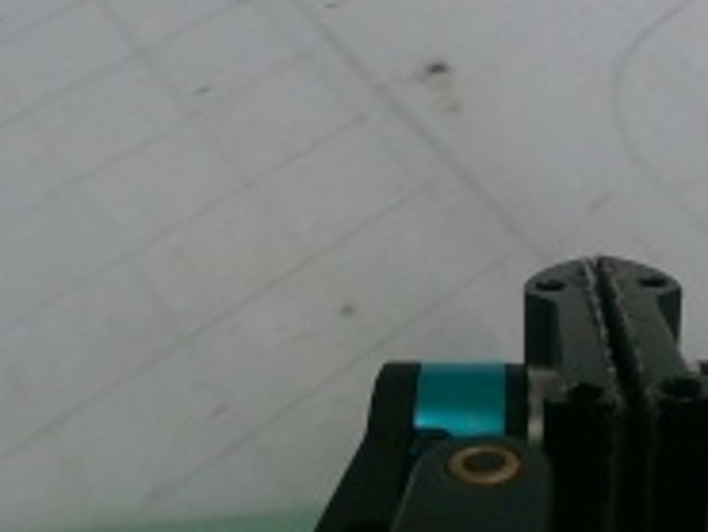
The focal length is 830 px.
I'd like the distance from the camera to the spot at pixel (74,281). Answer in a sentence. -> Judging by eye, the spot at pixel (74,281) is 5.8 inches from the camera.
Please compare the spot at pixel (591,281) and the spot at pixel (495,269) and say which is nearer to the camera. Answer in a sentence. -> When the spot at pixel (591,281) and the spot at pixel (495,269) are compared by distance to the camera, the closer is the spot at pixel (591,281).
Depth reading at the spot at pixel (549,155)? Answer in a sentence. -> The picture puts the spot at pixel (549,155) at a depth of 5.8 inches.
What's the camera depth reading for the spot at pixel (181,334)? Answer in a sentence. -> The camera is separated from the spot at pixel (181,334) by 5.5 inches.
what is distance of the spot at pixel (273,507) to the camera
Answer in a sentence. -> From the lens, the spot at pixel (273,507) is about 4.9 inches away.
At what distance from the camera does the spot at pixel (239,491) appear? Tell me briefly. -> The depth of the spot at pixel (239,491) is 5.0 inches.
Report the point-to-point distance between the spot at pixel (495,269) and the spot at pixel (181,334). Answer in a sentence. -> The spot at pixel (495,269) and the spot at pixel (181,334) sit about 2.0 inches from each other.
